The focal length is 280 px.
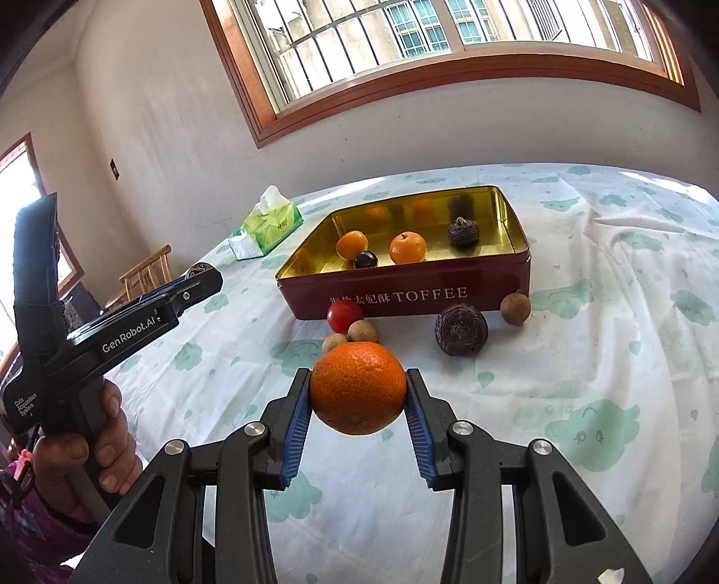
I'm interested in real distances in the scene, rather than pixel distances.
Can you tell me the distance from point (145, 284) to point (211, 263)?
911 millimetres

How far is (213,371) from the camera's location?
260 mm

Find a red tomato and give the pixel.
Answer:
(342, 315)

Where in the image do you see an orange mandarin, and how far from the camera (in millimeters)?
(357,393), 98 millimeters

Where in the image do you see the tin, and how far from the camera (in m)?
(404, 293), 0.223 m

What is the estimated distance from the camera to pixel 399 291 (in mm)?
223

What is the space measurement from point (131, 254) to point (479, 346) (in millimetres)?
3039

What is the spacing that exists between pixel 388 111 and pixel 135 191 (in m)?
2.07

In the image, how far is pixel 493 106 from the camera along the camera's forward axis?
1.627 feet

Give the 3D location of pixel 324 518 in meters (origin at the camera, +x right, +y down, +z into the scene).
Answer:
(-0.019, 0.121, 0.123)

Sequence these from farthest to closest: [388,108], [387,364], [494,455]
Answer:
[388,108]
[387,364]
[494,455]

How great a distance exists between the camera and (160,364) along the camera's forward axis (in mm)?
313

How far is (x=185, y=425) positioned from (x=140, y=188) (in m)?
2.16

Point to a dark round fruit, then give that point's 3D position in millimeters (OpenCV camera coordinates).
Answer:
(366, 260), at (9, -50, 300)

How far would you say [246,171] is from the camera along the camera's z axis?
982 mm

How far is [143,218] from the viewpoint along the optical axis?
67.16 inches

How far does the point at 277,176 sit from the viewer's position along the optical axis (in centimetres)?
94.2

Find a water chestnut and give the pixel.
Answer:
(462, 232)

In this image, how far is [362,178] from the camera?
2.660 ft

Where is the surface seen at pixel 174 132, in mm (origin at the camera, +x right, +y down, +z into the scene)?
(-941, -891, 973)

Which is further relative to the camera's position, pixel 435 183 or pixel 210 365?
pixel 435 183

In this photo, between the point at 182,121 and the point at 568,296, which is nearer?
the point at 568,296
